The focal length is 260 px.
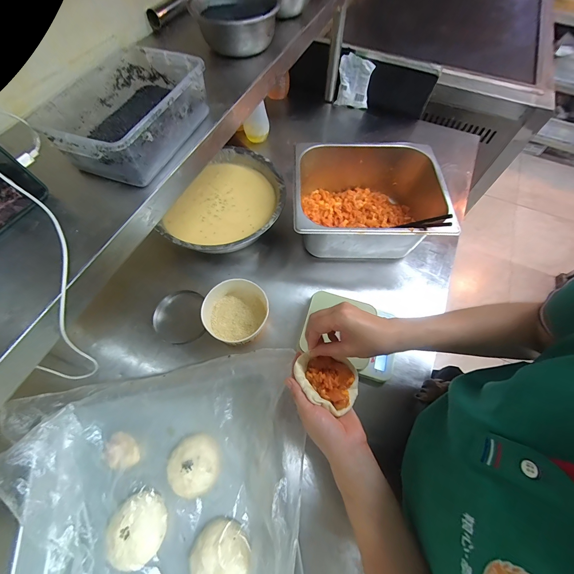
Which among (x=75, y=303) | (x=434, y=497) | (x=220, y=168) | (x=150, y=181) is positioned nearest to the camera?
(x=434, y=497)

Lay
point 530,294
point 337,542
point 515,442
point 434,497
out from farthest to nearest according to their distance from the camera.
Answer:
point 530,294
point 337,542
point 434,497
point 515,442

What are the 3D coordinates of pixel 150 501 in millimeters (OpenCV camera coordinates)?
(-212, 333, 409)

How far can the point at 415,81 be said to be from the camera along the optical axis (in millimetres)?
832

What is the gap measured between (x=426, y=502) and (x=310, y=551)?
262 mm

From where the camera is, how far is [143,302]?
1.991ft

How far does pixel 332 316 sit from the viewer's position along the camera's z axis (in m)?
0.345

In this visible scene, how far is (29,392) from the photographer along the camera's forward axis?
436 millimetres

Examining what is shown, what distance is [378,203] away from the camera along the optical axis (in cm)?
68.0

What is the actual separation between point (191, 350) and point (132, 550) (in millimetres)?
330

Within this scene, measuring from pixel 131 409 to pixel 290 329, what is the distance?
327mm

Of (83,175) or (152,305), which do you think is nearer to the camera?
(83,175)

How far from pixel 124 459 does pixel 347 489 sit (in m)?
0.358

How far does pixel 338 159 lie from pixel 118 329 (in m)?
0.647

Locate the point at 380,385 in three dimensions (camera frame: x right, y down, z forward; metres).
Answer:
(0.185, 0.195, 0.520)

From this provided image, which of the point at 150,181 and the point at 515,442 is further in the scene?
the point at 150,181

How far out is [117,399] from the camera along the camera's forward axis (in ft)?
1.487

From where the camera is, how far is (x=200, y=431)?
0.458m

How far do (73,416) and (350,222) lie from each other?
679 mm

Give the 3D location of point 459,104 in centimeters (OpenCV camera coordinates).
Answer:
(57.7, -61.2, 88.4)

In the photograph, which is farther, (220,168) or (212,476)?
(220,168)

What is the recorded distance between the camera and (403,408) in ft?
1.677

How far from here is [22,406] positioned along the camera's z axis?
0.428 metres
